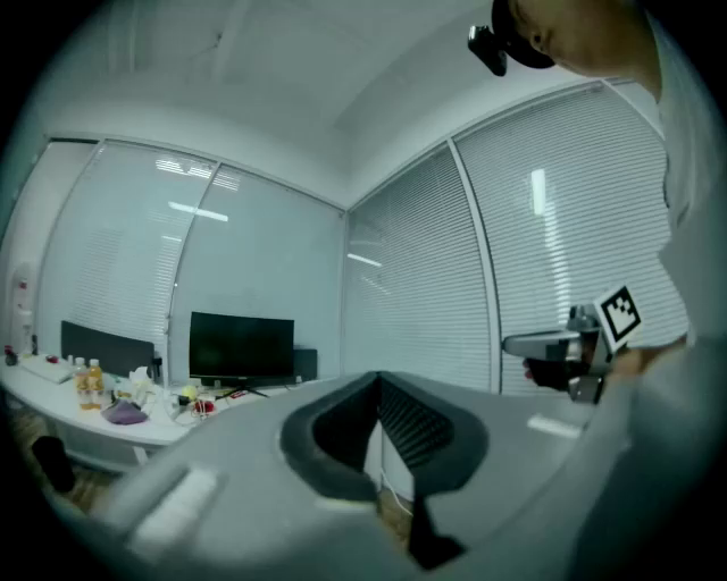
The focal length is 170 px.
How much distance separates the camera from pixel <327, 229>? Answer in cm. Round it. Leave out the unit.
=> 146
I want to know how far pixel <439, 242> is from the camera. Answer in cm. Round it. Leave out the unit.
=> 86
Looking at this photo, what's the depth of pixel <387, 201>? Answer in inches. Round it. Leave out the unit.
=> 47
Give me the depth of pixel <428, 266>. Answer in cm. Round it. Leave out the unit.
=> 89
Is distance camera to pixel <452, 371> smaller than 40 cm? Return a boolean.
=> false
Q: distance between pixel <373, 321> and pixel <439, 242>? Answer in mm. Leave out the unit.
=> 649
